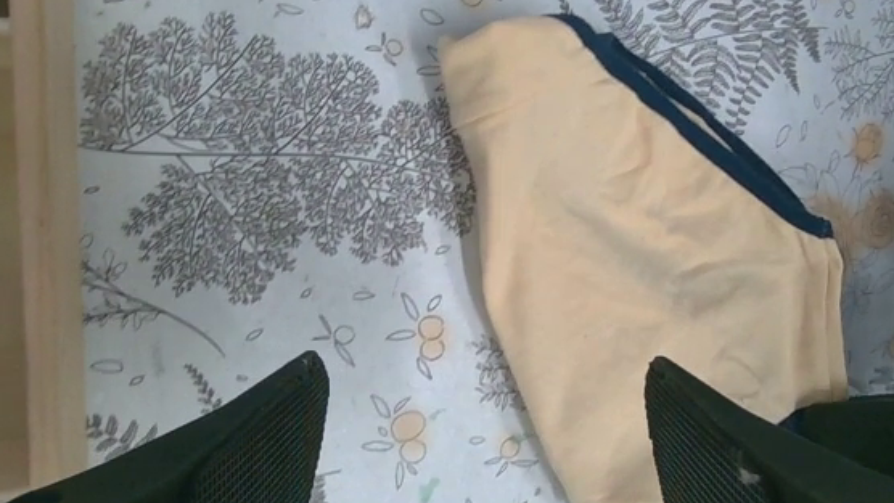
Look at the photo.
> Rotate the picture 90 degrees clockwise: which edge, bottom or top, is the navy hem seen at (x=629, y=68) now closer to?
bottom
> If the two vertical halves of the frame changed places, would the navy hem be found to the right of the centre line?
no
